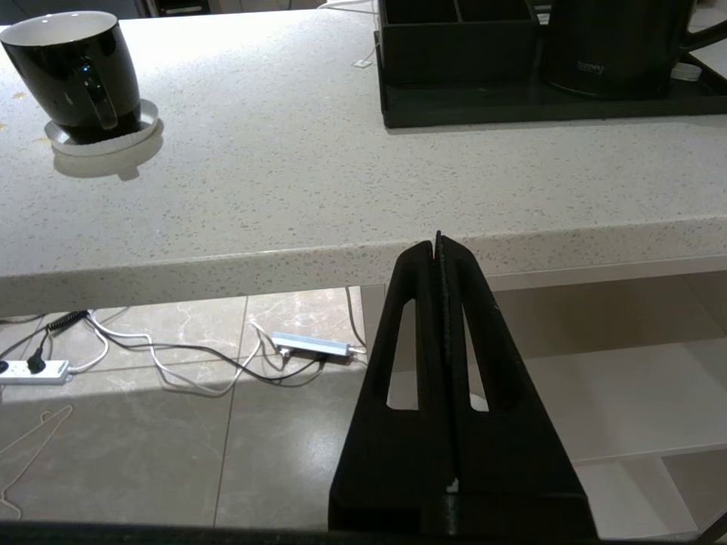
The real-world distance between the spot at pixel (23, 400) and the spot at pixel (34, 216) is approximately 1.220 meters.
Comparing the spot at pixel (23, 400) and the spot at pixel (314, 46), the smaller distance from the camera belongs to the spot at pixel (314, 46).
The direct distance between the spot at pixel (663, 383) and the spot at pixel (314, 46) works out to 0.659 meters.
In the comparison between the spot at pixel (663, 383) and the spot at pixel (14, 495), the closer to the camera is the spot at pixel (663, 383).
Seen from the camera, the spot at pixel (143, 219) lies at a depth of 0.366 meters.
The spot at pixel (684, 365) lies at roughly 0.675 meters from the camera.
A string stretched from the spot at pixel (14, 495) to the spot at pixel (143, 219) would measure 1.160 meters.
